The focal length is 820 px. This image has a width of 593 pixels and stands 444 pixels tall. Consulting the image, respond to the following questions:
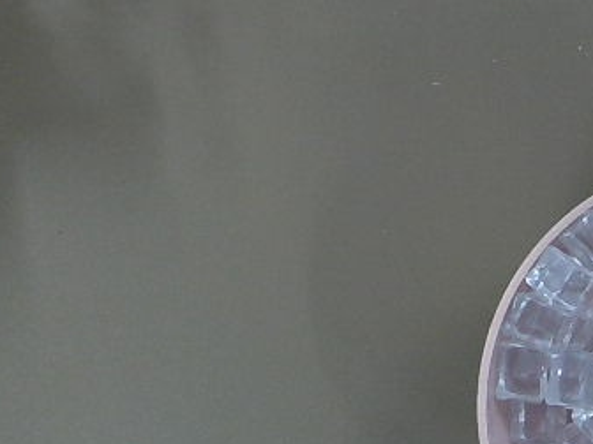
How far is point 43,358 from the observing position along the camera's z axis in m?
0.454

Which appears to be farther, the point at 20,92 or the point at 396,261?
the point at 20,92

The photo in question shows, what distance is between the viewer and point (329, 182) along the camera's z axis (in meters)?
0.424

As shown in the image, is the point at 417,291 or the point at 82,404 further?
the point at 82,404

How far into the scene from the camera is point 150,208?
44.1cm

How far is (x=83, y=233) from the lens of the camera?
0.448m

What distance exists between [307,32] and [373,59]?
3.7 centimetres

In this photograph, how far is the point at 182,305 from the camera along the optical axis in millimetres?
440

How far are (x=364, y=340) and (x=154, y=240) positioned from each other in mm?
122

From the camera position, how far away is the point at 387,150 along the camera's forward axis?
418 mm

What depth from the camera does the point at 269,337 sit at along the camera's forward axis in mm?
432

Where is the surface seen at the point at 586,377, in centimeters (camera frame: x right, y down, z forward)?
(12.4, 6.7, 34.6)

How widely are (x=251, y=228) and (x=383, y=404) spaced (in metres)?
0.113

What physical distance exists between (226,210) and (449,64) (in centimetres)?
13.8

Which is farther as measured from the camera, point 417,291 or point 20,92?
point 20,92

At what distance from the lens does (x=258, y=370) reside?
1.422 feet

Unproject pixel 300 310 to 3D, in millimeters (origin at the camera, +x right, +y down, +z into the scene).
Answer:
(3, 46, 429)

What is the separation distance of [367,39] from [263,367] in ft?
0.583

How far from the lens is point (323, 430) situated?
428 mm

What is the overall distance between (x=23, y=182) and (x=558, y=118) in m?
0.283

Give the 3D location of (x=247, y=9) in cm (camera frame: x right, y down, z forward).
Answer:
(-2.6, -11.2, 42.9)
